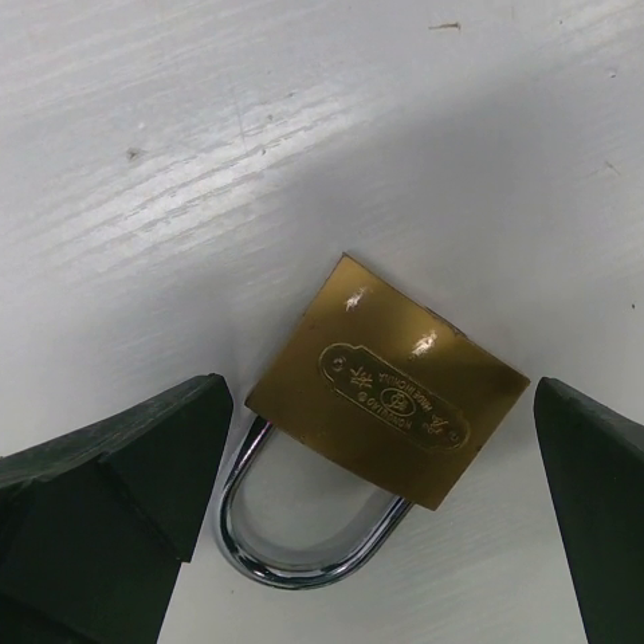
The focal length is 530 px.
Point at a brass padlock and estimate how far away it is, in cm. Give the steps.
Pixel: (377, 383)
Edge pixels: (256, 386), (435, 507)
Apparent span = √((435 - 256)² + (507 - 386)²) = 216 px
Real span ≈ 6.4 cm
Distance from the camera = focal length × real span / apparent span = 530 × 6.4 / 216 = 15.7 cm
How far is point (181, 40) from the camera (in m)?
0.134
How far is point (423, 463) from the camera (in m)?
0.153
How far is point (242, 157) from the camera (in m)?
0.142
